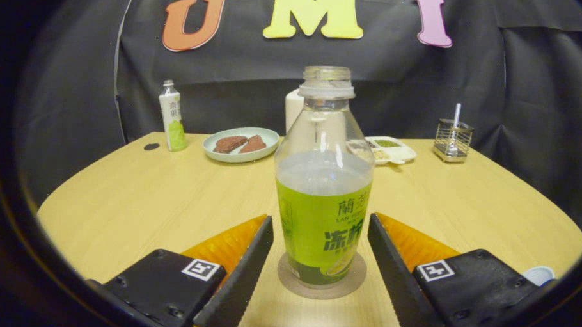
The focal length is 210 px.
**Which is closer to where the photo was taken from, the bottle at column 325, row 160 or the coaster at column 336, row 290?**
The bottle

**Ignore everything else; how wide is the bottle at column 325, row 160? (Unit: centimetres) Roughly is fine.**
6 centimetres

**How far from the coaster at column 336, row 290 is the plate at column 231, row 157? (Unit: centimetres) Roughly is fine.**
36 centimetres

